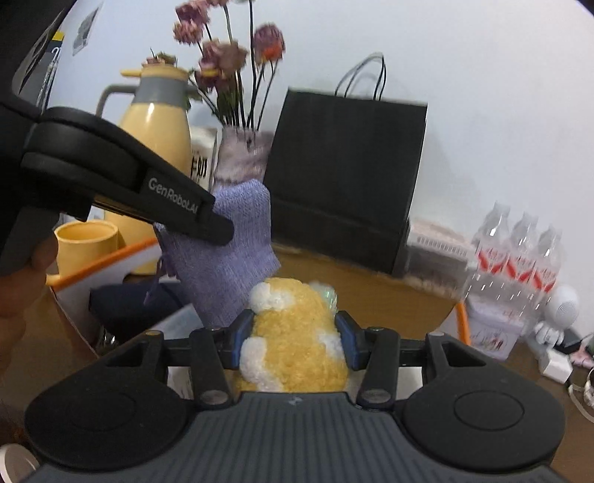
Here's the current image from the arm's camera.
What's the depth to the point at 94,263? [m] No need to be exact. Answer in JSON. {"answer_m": 0.22}
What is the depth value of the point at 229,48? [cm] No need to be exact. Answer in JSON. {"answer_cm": 36}
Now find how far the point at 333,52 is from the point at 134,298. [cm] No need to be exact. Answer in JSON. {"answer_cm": 54}
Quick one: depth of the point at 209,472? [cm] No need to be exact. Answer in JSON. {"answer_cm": 3}
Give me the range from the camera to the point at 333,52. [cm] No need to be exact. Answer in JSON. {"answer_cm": 45}
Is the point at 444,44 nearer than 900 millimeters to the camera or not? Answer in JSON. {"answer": true}
